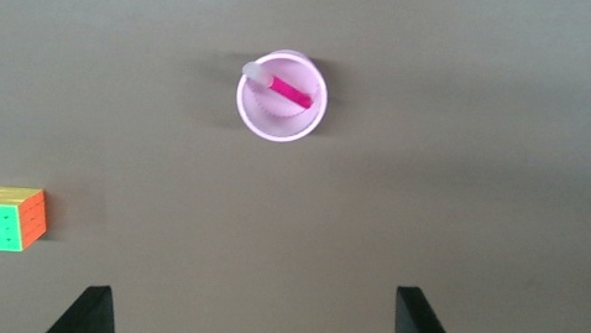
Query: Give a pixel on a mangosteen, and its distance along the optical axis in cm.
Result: Not in view.
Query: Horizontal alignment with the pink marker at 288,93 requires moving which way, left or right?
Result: right
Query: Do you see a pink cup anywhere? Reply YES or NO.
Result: YES.
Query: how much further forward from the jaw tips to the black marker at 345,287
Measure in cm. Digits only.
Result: Not found.
